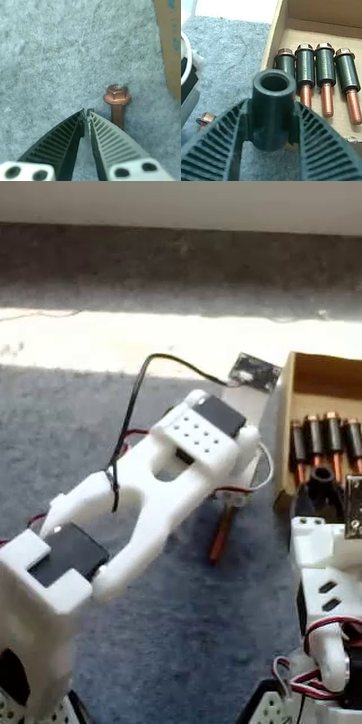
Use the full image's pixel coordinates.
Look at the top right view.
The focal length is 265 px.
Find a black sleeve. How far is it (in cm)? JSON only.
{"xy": [273, 111], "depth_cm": 10.7}
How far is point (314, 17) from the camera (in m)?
0.30
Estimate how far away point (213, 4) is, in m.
0.32
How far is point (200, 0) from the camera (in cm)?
31.7
